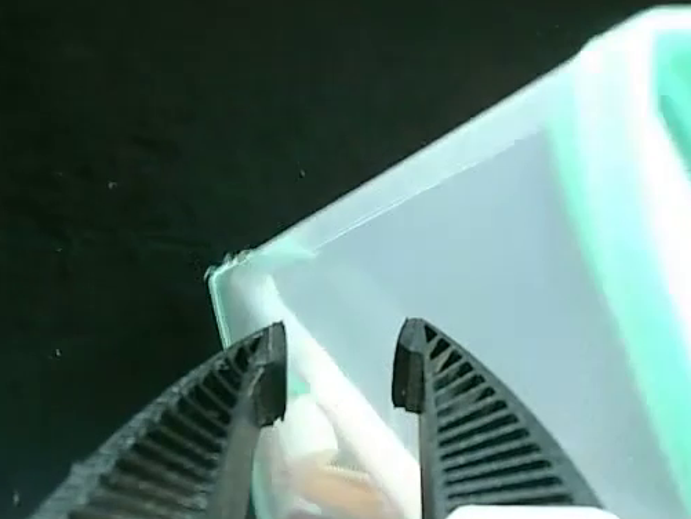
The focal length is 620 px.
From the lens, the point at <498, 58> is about 18.1 inches away.
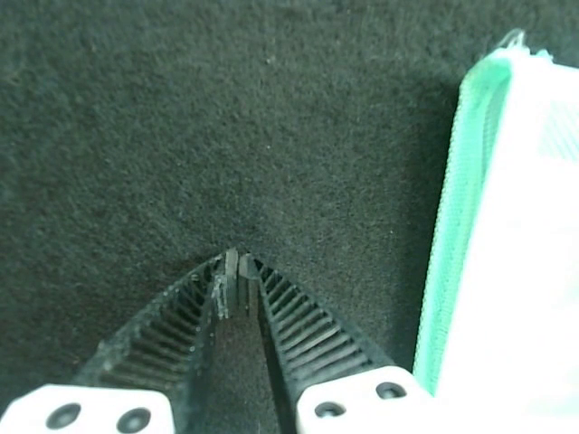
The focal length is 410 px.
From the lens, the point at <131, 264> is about 6.2 inches away.
